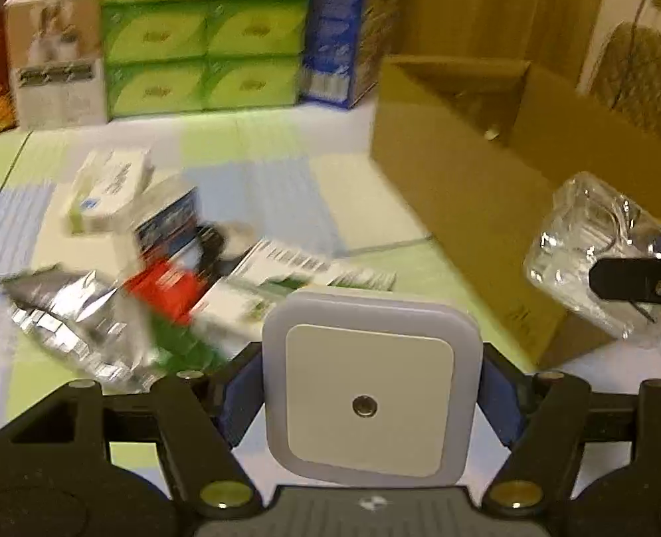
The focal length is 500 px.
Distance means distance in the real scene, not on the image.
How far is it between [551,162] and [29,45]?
2.167ft

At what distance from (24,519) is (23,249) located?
1.371ft

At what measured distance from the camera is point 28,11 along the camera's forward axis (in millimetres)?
451

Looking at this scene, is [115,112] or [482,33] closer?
[115,112]

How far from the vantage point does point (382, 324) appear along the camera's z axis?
0.122 meters

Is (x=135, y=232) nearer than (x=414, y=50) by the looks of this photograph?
Yes

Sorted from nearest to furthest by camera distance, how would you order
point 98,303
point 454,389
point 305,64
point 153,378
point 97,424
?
point 97,424, point 454,389, point 153,378, point 98,303, point 305,64

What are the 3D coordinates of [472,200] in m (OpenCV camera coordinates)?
(0.113, -0.054, 0.382)

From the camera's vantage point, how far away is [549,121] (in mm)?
539

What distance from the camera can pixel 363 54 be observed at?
25.43 inches

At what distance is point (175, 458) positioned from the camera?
0.236 ft

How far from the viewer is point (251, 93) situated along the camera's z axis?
628 millimetres

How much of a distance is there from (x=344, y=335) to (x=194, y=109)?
22.56 inches

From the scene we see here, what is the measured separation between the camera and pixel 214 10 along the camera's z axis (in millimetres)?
534

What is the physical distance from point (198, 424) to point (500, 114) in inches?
23.51

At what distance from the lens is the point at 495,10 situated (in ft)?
2.634

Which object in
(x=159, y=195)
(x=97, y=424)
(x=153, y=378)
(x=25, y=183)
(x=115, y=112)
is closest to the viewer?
(x=97, y=424)

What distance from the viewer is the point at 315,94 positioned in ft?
2.189

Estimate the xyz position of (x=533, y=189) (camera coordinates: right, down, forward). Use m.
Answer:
(0.135, -0.052, 0.309)

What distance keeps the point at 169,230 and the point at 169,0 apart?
31.6cm

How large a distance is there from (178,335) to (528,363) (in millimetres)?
249

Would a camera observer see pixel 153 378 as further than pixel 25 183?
No

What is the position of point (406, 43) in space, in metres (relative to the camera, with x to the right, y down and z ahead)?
(0.127, -0.390, 0.792)
